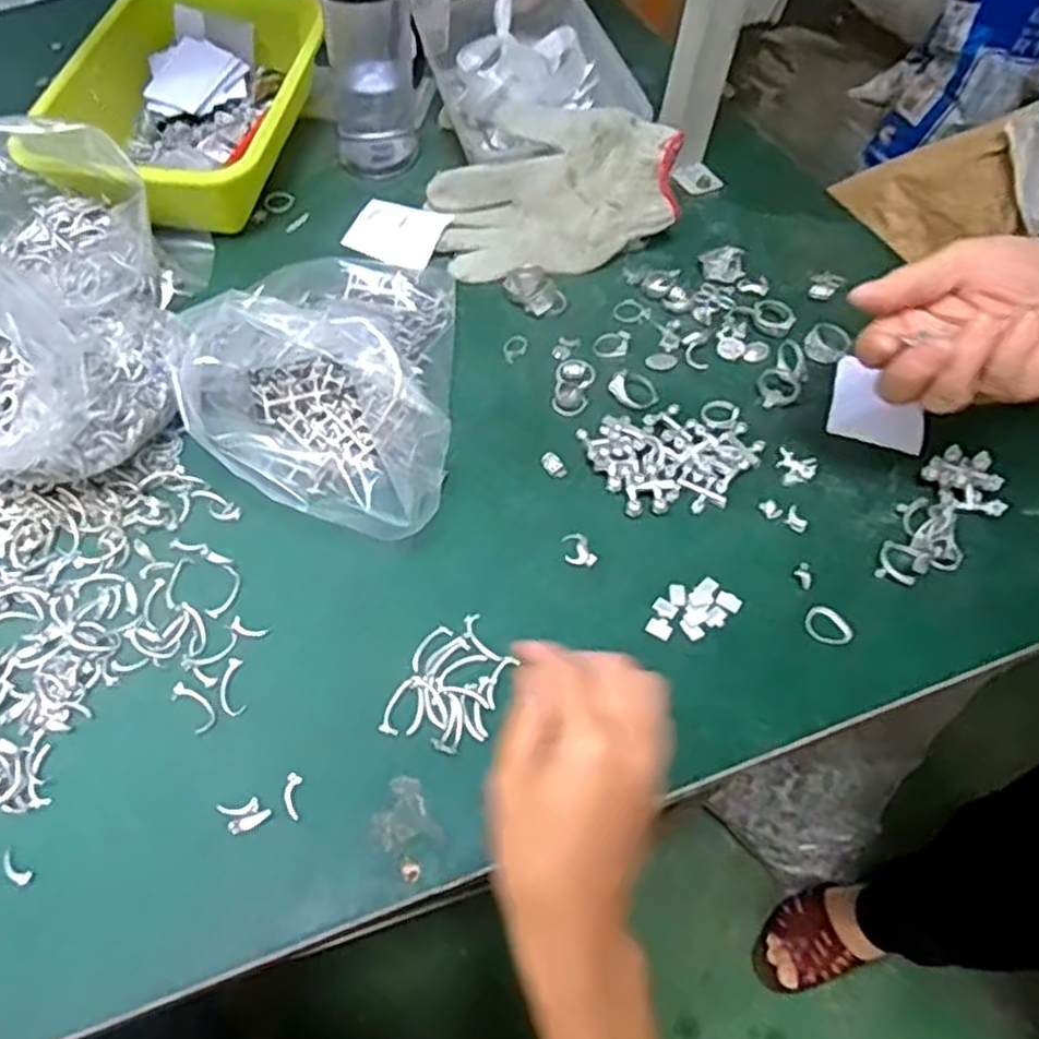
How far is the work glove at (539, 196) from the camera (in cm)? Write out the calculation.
Endpoints: (425, 201), (670, 179)
Physical size ≈ 18.3 cm
Apparent size = √((670 - 425)² + (201 - 179)²) = 246 px
Focal length ≈ 810 px
Depth = focal length × physical size / apparent size = 810 × 18.3 / 246 = 60.3 cm
